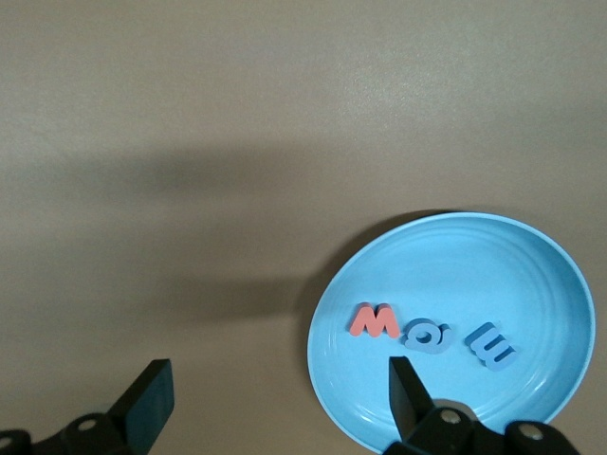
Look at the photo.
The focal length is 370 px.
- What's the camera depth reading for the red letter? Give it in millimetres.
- The camera sees the red letter at a depth of 258mm.
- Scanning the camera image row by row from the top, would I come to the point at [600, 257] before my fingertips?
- Yes.
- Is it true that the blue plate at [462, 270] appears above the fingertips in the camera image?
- Yes.
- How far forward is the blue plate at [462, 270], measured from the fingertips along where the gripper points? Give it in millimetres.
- Moving straight along its axis, the tool tip reaches the level of the blue plate after 93mm.
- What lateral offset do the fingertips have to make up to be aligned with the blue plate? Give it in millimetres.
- The side offset from the fingertips to the blue plate works out to 121mm to the right.
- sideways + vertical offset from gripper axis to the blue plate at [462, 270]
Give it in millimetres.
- The sideways and vertical offset from the gripper's axis to the blue plate at [462, 270] is 121mm to the right and 20mm up.
